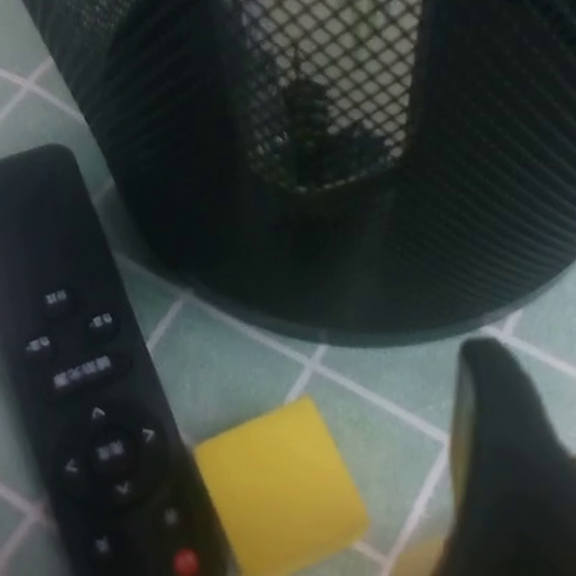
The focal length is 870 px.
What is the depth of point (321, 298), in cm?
26.0
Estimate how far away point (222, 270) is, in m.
0.265
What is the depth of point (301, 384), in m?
0.285
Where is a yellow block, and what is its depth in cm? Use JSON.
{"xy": [281, 485], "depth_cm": 23.5}
